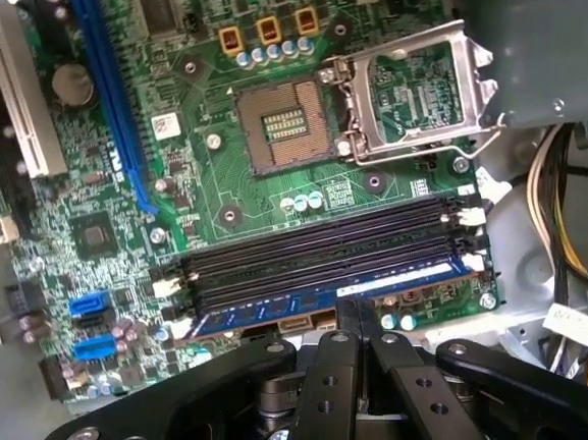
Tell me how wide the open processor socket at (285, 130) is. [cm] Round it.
4 centimeters

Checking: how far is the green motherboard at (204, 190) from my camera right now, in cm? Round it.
20 centimeters

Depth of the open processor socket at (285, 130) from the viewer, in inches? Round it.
8 inches

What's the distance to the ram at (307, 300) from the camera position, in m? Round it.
0.19 meters

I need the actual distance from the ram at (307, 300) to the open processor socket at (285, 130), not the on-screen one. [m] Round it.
0.08 meters

